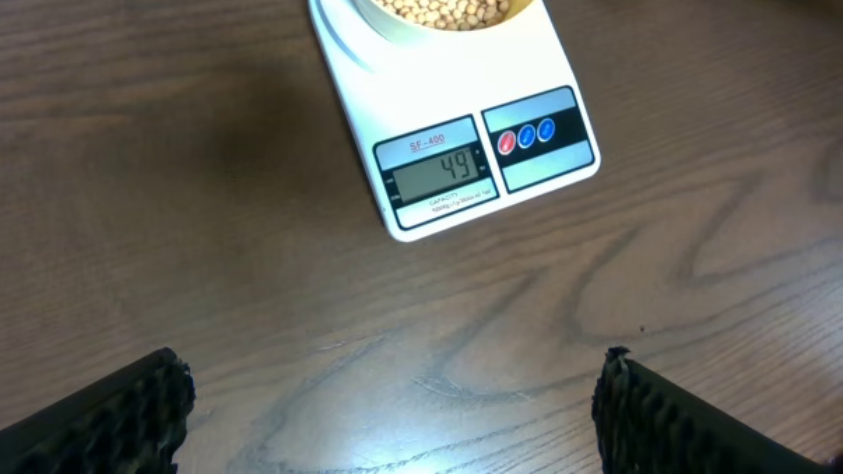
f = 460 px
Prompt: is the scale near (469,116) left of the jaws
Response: no

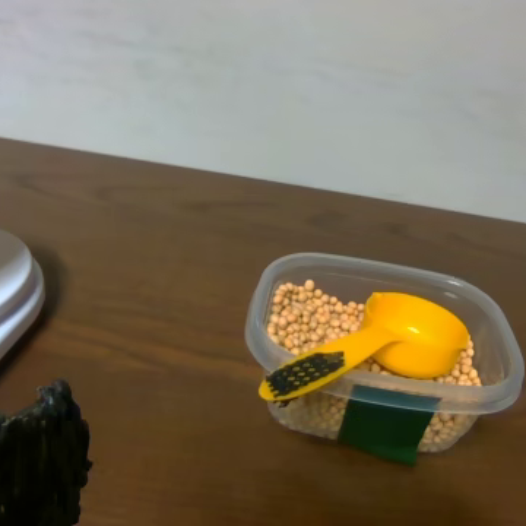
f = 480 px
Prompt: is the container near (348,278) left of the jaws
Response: no

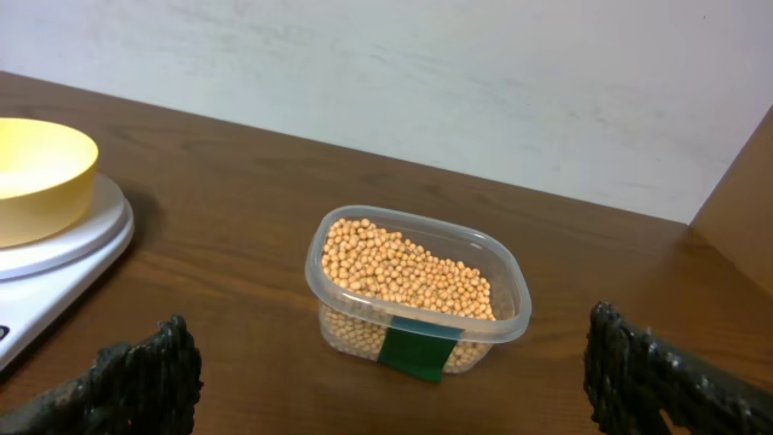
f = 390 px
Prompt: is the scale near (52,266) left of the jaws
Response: yes

